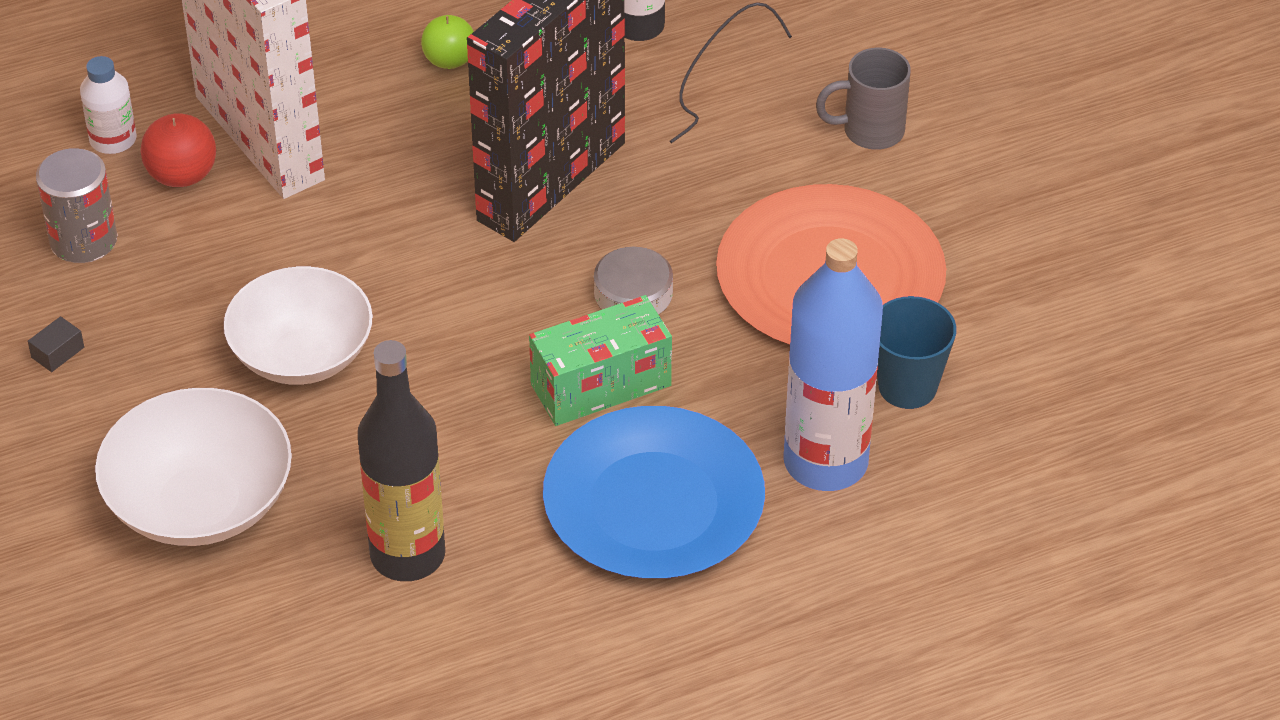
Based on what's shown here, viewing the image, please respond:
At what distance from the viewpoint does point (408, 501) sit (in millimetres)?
2921

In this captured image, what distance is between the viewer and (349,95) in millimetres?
3478

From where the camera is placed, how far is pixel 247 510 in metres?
3.065

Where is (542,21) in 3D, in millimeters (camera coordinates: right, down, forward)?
(-102, -353, 3156)

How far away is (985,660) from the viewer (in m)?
2.952

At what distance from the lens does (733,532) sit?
3.038 metres

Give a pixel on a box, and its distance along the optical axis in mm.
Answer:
(600,360), 3104 mm

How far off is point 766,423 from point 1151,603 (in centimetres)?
44.1

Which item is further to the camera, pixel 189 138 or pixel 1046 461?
pixel 189 138

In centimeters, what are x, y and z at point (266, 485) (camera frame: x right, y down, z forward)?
(-37.9, 12.7, 307.3)

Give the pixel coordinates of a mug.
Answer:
[872,98]

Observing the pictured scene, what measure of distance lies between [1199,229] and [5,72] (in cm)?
137.4

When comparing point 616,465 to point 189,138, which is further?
point 189,138

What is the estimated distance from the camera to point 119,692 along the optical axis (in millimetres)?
2925

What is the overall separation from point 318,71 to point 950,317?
84.1cm

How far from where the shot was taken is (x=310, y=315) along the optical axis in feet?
10.627

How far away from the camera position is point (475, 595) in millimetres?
3003

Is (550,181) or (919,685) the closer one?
(919,685)

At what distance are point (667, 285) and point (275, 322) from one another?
1.379ft
